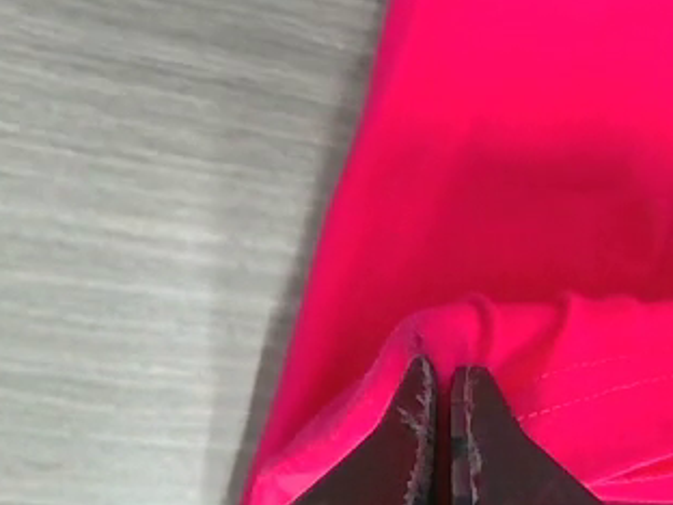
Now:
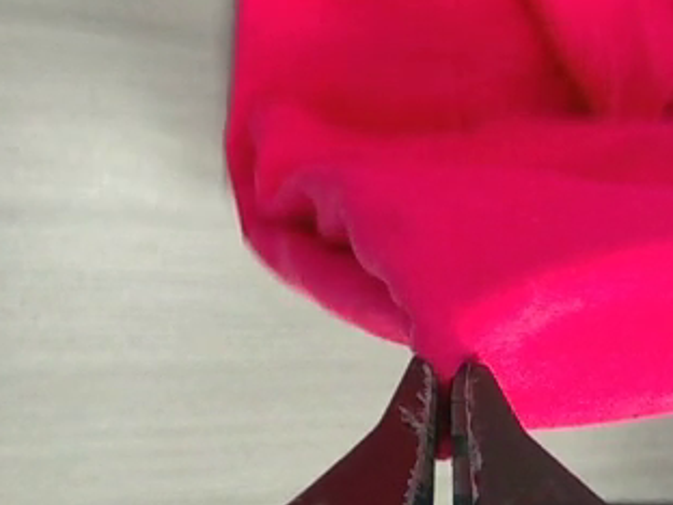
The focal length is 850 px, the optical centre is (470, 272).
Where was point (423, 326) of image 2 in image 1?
moved
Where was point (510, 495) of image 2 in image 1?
on the gripper
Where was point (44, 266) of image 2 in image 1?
out of view
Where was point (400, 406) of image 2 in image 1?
on the gripper
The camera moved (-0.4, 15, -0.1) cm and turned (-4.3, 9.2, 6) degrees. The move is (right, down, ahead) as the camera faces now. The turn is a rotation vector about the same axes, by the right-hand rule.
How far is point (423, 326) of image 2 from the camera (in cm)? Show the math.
Same point in image 1: it moved, so can't triangulate
Depth ≈ 16.1 cm
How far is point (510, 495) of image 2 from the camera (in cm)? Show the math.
Same point in image 1: it moves with the camera, so can't triangulate
Depth ≈ 8.6 cm
